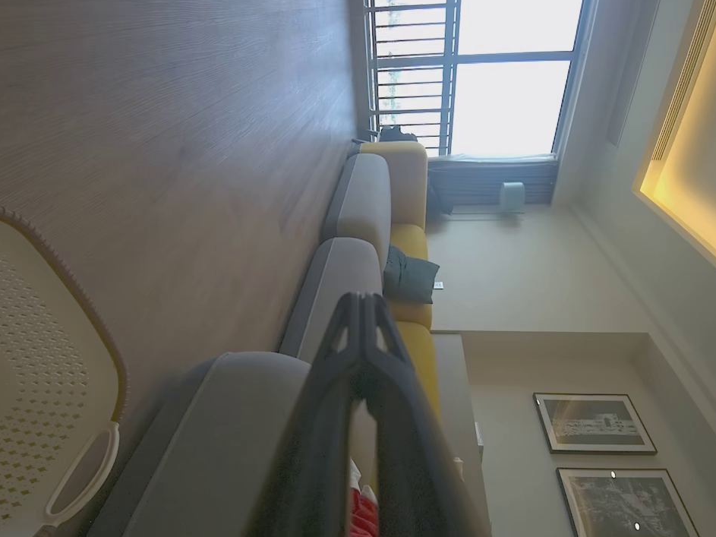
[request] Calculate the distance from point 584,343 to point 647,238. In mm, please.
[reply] 924
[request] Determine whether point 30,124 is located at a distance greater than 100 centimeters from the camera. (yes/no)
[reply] no
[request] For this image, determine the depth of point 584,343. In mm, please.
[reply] 2289
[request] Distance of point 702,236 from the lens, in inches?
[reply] 85.9
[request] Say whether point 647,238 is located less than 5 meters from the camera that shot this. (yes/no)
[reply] yes
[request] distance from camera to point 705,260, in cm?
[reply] 200.4
